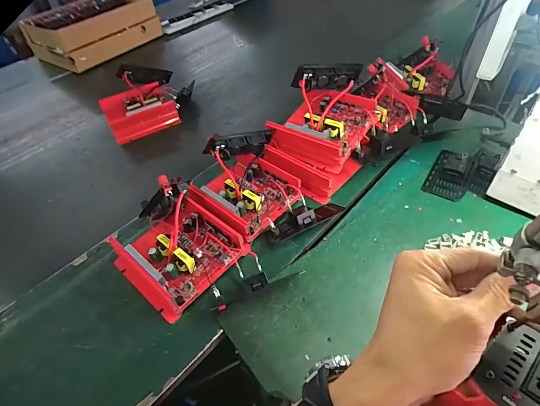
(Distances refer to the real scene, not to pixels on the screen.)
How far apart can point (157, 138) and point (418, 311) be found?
808 millimetres

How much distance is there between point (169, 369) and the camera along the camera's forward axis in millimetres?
465

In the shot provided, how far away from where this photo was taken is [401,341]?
22.3 cm

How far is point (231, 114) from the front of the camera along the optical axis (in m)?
0.91

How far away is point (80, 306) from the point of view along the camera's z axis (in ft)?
1.72

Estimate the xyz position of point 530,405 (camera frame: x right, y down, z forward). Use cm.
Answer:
(15.4, 11.9, 20.7)

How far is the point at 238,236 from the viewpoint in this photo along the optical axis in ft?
1.80

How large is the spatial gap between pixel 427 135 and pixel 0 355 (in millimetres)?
828

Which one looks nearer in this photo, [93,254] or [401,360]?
[401,360]

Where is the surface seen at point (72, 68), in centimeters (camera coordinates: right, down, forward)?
(-58.4, -39.7, 99.2)

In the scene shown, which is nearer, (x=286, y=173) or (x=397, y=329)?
(x=397, y=329)

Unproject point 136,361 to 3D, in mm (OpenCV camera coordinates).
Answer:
(-180, 212, 463)

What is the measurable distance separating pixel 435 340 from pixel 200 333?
349mm

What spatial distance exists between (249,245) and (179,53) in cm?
99.7

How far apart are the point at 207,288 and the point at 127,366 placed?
5.65 inches

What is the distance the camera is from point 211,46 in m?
1.12

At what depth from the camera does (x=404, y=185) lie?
0.66 metres

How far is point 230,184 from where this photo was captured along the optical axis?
24.26 inches

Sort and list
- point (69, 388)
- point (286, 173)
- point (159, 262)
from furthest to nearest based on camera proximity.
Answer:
point (286, 173) → point (159, 262) → point (69, 388)

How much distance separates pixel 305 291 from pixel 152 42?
1114 millimetres

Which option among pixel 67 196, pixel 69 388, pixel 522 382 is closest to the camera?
pixel 522 382

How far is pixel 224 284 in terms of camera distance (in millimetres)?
532

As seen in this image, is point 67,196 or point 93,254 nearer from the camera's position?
point 93,254
